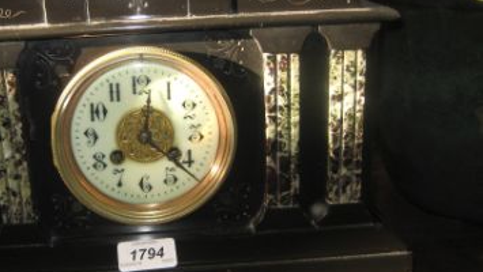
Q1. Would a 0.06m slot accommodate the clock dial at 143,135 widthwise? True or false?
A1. false

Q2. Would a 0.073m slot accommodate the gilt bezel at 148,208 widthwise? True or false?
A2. false

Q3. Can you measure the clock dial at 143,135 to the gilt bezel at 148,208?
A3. ~0.059m

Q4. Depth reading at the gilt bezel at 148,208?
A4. ~0.756m

